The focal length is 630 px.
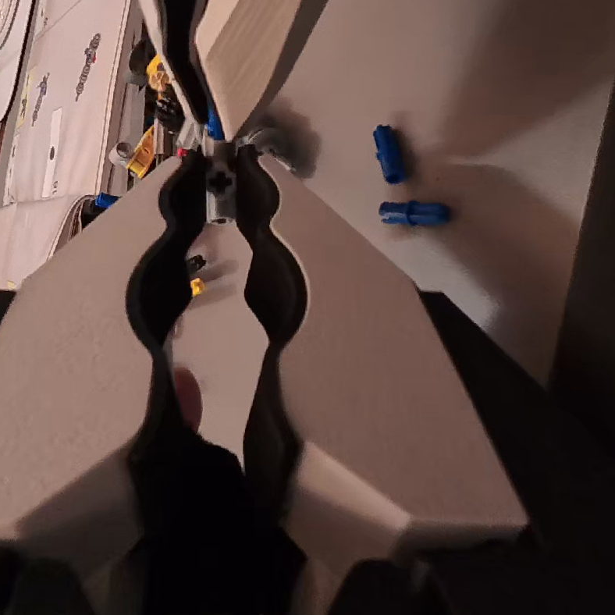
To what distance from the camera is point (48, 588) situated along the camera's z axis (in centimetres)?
5.9

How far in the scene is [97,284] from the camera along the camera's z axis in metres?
0.094

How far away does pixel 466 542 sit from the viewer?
70 mm

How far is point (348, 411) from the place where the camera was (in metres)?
0.080

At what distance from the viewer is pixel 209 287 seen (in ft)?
0.694

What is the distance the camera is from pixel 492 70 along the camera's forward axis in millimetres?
137

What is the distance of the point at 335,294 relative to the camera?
9.7 centimetres

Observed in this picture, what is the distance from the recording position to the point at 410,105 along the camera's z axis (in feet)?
0.500
